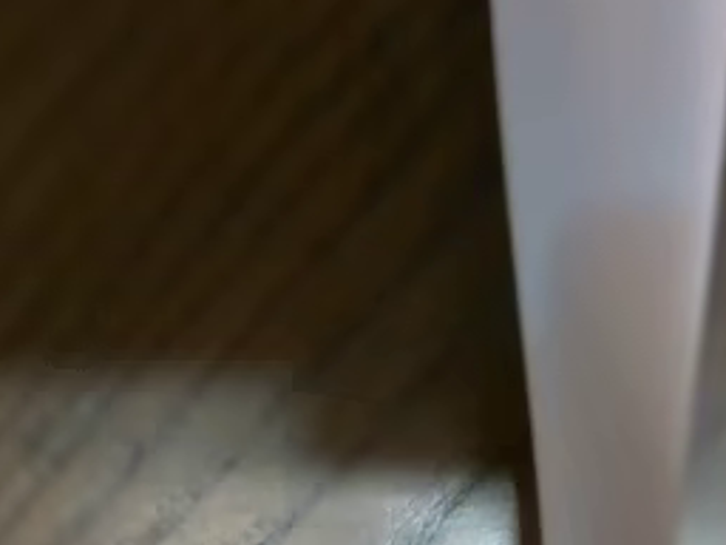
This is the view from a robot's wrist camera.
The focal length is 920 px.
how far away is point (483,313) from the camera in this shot about 0.098 metres
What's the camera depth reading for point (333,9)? about 0.089 metres
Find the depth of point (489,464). about 0.102 metres
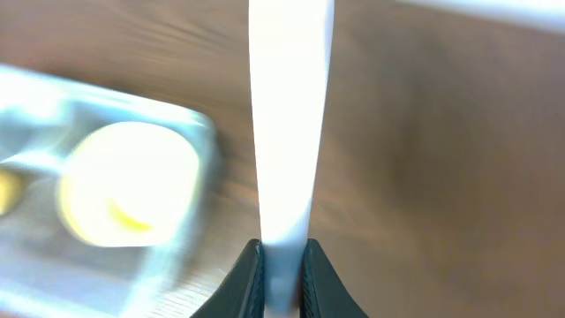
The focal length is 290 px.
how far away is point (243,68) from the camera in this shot about 0.379 metres
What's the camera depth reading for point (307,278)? about 0.072 metres
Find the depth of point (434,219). about 0.308 metres
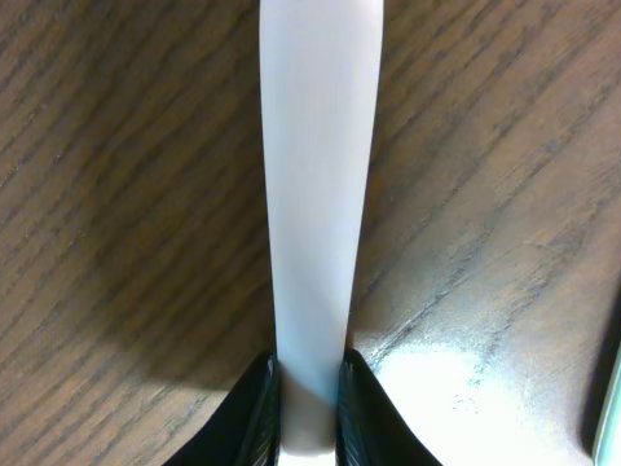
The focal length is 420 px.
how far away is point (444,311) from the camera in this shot about 0.093 metres
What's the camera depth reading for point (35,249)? about 0.090 metres
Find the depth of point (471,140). about 0.085 metres
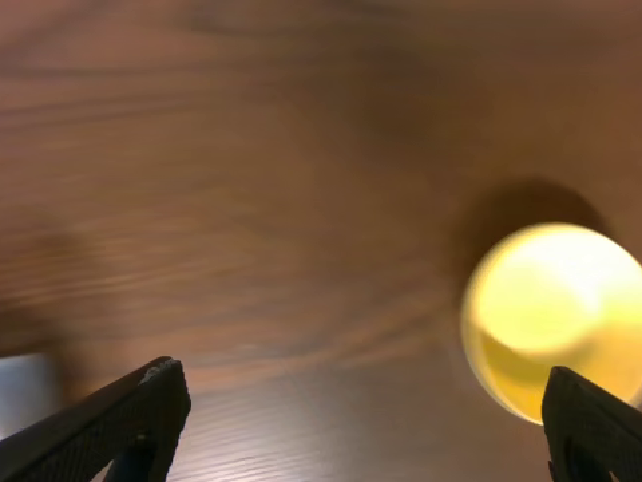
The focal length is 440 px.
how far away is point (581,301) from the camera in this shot about 0.290 metres
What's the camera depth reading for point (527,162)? about 0.300 metres
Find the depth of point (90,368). about 0.296 metres
